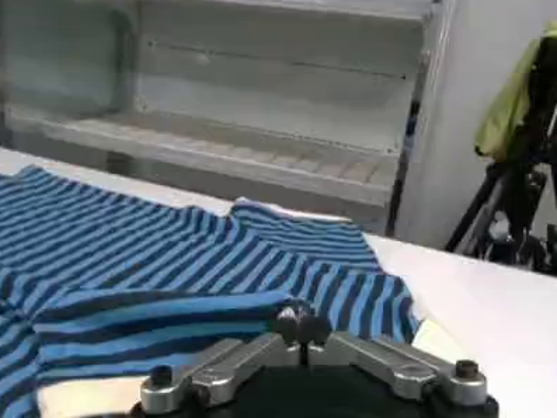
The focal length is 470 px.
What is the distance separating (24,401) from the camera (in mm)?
226

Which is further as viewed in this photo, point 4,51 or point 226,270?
point 4,51

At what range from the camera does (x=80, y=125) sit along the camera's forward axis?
49.37 inches

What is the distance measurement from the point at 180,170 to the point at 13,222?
1.046 metres

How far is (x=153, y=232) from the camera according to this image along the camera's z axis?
0.460 metres

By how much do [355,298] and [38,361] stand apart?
0.224 m

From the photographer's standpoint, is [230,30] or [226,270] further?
[230,30]

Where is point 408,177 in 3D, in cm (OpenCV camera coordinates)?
(37.5, -9.0, 133.2)

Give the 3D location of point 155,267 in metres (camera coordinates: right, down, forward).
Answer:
(-0.103, 0.049, 0.389)

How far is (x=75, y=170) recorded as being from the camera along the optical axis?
64.7 centimetres

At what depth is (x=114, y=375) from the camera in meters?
0.248

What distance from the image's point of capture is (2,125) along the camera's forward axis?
1130mm

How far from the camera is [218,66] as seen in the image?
1.403 meters

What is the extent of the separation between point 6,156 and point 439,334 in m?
0.630

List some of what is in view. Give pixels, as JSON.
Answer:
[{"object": "shirt", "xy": [44, 270]}]

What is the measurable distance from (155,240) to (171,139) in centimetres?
80.1

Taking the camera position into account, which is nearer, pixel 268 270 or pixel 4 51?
pixel 268 270

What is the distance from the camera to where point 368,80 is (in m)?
1.264
